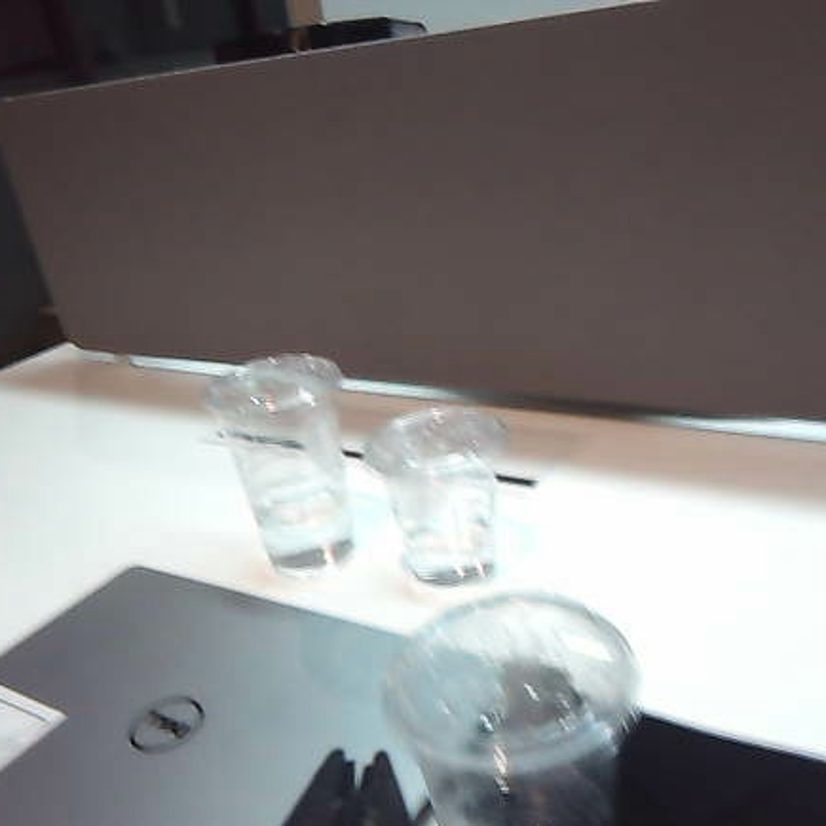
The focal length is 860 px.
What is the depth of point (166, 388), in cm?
106.2
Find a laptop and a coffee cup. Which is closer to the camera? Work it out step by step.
Laptop: at (185, 741), depth ~ 46.6 cm
Coffee cup: at (515, 750), depth ~ 29.0 cm
Compare the depths: 29.0 < 46.6
Closer to the camera: coffee cup
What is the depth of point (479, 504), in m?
0.557
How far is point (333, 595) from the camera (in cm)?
60.7
